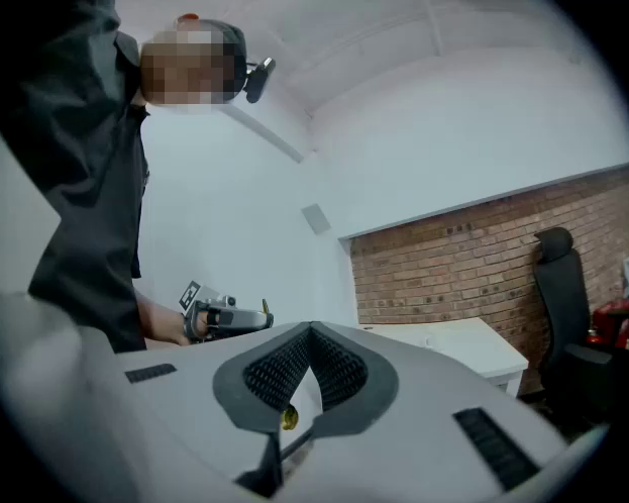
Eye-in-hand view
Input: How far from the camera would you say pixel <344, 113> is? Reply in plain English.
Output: Somewhere near 136.1 centimetres.
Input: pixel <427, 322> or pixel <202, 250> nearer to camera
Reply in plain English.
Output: It looks like pixel <202, 250> is nearer.
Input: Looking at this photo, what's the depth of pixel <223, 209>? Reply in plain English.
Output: 66.1 centimetres or so.
